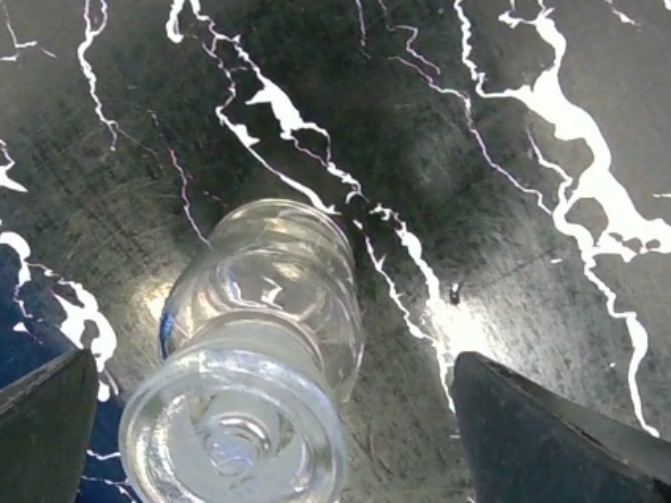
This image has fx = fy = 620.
How far into the scene is the spot at pixel [572, 388], counting from the camera? Answer in centimetres. Answer in JSON. Answer: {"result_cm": 19.6}
Depth reading at the spot at pixel [103, 499]? Answer in centimetres. Answer in JSON. Answer: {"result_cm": 21.2}
Which has the larger depth value, the spot at pixel [291, 470] or the spot at pixel [360, 46]? Answer in JSON. Answer: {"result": "spot at pixel [360, 46]"}
How far is the spot at pixel [360, 46] located from the spot at pixel [572, 388]? Answer in centimetres. Answer in JSON. Answer: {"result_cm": 12.1}
How far back from the lens is the spot at pixel [494, 367]? Answer in centimetres. Answer in JSON. Answer: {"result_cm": 13.0}
